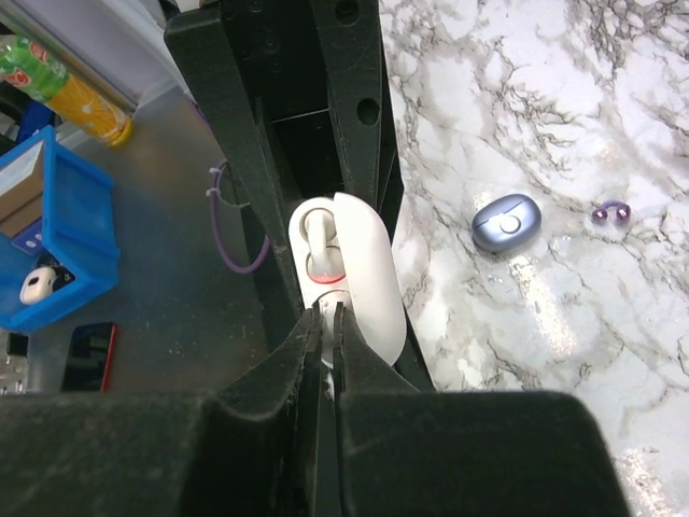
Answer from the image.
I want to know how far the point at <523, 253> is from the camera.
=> roughly 40.0 centimetres
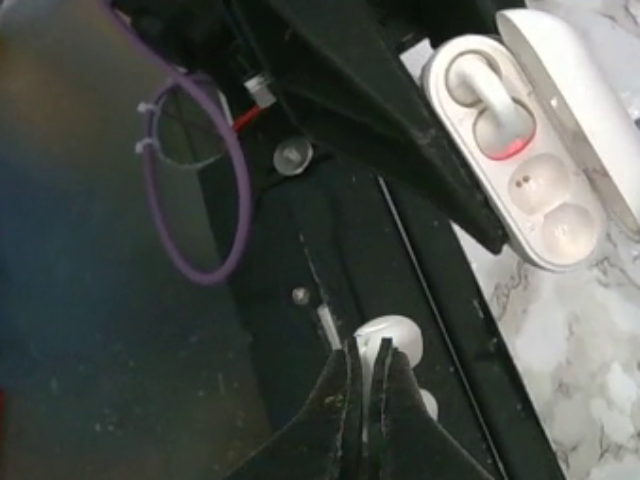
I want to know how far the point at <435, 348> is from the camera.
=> roughly 43.4 centimetres
